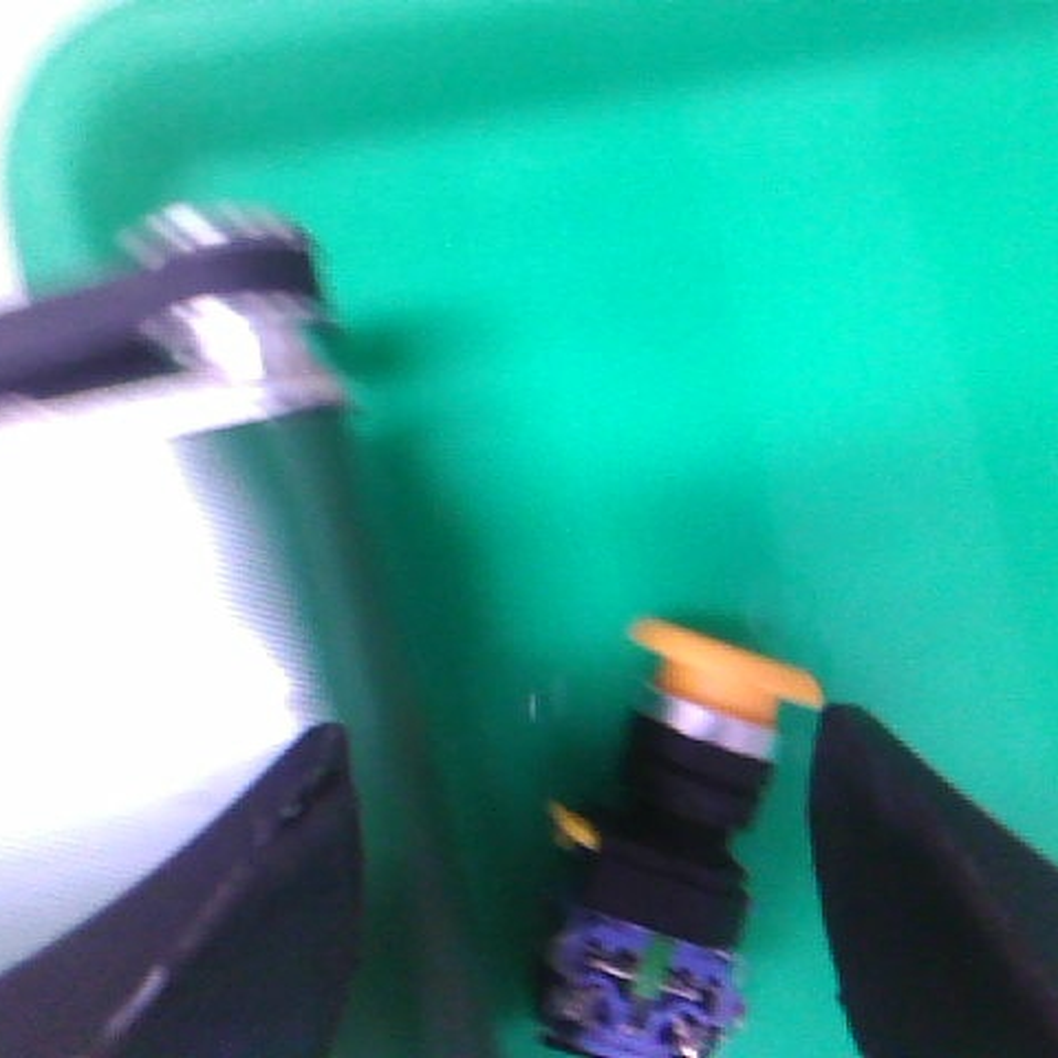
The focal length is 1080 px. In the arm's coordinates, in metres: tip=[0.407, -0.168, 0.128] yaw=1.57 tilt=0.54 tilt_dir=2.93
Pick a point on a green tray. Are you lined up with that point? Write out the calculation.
Green tray: at (937, 333)
Where the gripper would land: (537, 745)
Gap right in the picture ≈ 0.095 m
Gap up in the picture ≈ 0.091 m
Picture right, in the arm's axes = (cos(yaw), sin(yaw)) = (cos(1.57), sin(1.57)) = (0.001, 1.000)
Picture up, in the arm's axes = (-sin(yaw), cos(yaw)) = (-1.000, 0.001)
Move = gap right × picture right + gap up × picture up = 0.095 × (0.001, 1.000) + 0.091 × (-1.000, 0.001) = (-0.091, 0.095) m
Goal = tip + move = (0.407, -0.168) + (-0.091, 0.095) = (0.316, -0.073) m
Distance to move = √((-0.091)² + 0.095²) = 0.132 m
Lined up (within 0.02 m)? 0.132 ≥ 0.02, so no
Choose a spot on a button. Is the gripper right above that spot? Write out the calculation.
Button: at (684, 838)
Where the gripper would land: (537, 745)
Gap right in the picture ≈ 0.025 m
Gap up in the picture ≈ -0.017 m
Picture right, in the arm's axes = (cos(yaw), sin(yaw)) = (cos(1.57), sin(1.57)) = (0.001, 1.000)
Picture up, in the arm's axes = (-sin(yaw), cos(yaw)) = (-1.000, 0.001)
Move = gap right × picture right + gap up × picture up = 0.025 × (0.001, 1.000) + (-0.017) × (-1.000, 0.001) = (0.017, 0.025) m
Goal = tip + move = (0.407, -0.168) + (0.017, 0.025) = (0.424, -0.143) m
Distance to move = √(0.017² + 0.025²) = 0.030 m
Lined up (within 0.02 m)? 0.030 ≥ 0.02, so no
